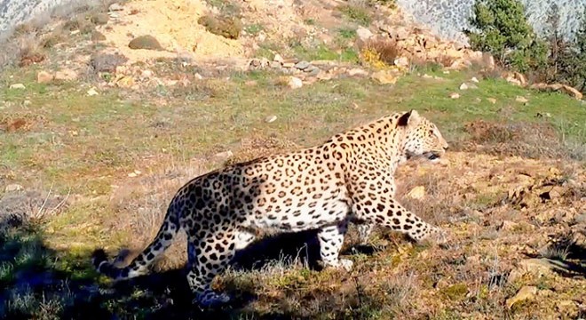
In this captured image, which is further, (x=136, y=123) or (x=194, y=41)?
(x=194, y=41)

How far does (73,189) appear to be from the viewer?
50.5 ft

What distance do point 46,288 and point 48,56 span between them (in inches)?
914

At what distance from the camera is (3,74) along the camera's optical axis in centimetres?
2842

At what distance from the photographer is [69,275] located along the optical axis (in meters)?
9.55

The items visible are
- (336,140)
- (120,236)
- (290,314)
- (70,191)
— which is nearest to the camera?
(290,314)

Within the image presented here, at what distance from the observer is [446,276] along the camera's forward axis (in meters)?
7.06

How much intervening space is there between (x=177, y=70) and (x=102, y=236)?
1824 cm

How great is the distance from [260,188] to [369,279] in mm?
1499

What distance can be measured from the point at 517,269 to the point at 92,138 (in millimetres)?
16157

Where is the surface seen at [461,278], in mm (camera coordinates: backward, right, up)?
(-6844, 1640, -1155)

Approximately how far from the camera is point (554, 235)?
8062 mm

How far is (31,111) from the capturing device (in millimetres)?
23422

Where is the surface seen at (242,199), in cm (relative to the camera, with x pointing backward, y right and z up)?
(-740, -53, -42)

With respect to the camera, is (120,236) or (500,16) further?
(500,16)

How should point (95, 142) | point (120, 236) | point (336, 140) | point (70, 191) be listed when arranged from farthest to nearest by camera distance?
point (95, 142), point (70, 191), point (120, 236), point (336, 140)

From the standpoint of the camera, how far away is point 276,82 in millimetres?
27984

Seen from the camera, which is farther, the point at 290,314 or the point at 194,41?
the point at 194,41

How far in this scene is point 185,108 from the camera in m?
24.5

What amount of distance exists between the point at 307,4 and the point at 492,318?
119 ft

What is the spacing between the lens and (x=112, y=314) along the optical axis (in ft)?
25.3

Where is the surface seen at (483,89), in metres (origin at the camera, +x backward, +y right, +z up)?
(-27.69, 7.51, 2.78)

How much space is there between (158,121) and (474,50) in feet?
76.0
